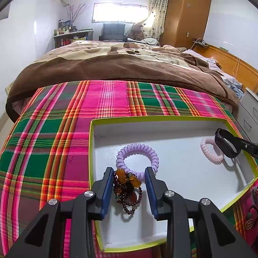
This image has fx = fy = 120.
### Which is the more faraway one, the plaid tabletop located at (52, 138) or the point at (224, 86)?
the point at (224, 86)

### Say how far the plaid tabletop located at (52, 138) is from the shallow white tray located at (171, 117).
19.0 centimetres

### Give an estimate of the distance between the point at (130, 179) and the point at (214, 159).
15.0 centimetres

